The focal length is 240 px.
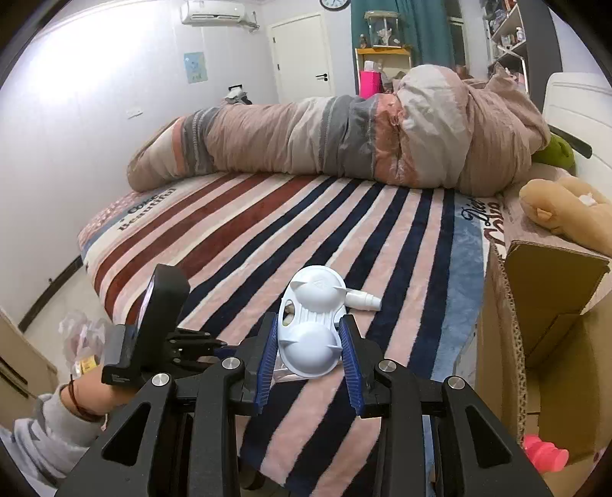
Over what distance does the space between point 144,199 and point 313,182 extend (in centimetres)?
68.6

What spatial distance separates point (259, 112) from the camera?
647mm

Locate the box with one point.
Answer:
(542, 329)

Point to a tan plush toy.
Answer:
(566, 210)

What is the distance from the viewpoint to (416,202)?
0.531 metres

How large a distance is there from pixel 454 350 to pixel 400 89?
2.087ft

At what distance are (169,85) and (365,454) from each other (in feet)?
9.407

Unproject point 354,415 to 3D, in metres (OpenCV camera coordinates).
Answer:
(0.051, 0.162, 0.204)

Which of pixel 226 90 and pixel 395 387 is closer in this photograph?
pixel 395 387

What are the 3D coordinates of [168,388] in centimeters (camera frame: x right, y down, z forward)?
(-4.8, 4.5, 6.3)

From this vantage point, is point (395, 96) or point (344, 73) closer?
point (395, 96)

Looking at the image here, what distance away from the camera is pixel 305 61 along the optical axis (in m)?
2.370

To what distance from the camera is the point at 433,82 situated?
1.245 feet

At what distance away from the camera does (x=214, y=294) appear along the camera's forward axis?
359mm

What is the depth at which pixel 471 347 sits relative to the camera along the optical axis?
169 millimetres

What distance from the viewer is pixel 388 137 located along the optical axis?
0.524 m

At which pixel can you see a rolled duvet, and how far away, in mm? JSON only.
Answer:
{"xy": [344, 141], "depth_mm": 564}

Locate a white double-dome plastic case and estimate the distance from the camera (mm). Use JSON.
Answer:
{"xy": [310, 324], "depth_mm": 119}

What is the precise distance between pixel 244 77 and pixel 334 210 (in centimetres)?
302.1

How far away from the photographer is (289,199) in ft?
1.953

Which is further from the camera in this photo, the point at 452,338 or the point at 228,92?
the point at 228,92
